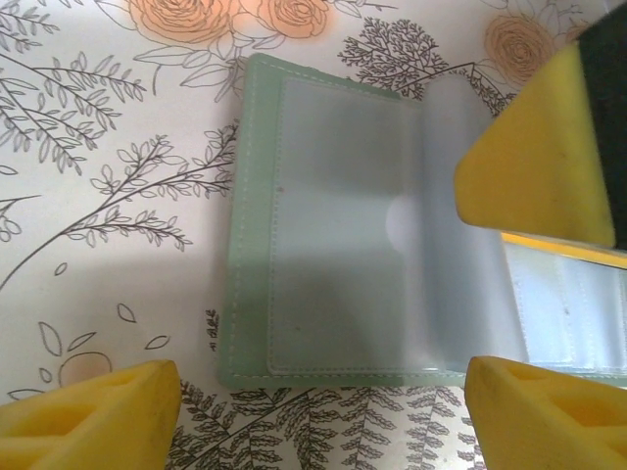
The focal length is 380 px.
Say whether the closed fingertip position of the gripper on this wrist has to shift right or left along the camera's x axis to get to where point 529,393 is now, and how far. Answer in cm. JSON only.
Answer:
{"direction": "right", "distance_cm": 3.8}

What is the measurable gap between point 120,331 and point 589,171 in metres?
0.12

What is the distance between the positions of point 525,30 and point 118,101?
0.18 meters

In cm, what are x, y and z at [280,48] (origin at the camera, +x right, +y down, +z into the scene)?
(-1.4, -7.0, 14.3)

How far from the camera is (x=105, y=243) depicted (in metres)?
0.11

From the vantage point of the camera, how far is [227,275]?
11.5cm

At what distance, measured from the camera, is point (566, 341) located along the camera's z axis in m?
0.14

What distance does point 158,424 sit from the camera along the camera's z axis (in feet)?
0.25

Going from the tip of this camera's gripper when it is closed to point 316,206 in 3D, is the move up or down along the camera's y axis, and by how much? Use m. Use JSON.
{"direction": "up", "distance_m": 0.044}

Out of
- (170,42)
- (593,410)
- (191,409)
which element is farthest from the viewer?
(170,42)

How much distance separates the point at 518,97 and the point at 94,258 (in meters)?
0.12

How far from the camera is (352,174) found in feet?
0.43

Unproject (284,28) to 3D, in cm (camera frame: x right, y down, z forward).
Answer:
(-1.2, -7.9, 14.5)

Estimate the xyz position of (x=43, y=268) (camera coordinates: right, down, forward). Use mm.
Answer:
(-77, 9, 107)

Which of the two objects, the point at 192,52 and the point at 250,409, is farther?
the point at 192,52

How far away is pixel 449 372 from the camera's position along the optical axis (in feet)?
0.41

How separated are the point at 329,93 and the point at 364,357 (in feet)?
0.30

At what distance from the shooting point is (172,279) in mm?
114

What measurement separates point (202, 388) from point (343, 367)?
0.04 meters

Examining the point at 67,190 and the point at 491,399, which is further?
the point at 67,190

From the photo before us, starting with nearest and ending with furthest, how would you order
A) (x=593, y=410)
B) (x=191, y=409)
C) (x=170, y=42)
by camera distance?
(x=593, y=410), (x=191, y=409), (x=170, y=42)

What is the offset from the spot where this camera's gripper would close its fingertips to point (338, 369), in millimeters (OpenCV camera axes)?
(5, 7, 23)

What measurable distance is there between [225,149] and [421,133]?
0.238ft

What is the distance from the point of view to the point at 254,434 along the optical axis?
4.30 inches

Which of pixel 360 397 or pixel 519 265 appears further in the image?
pixel 519 265

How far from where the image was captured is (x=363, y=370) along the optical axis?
11.9 cm

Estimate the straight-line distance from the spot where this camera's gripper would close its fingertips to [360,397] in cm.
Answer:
3.2
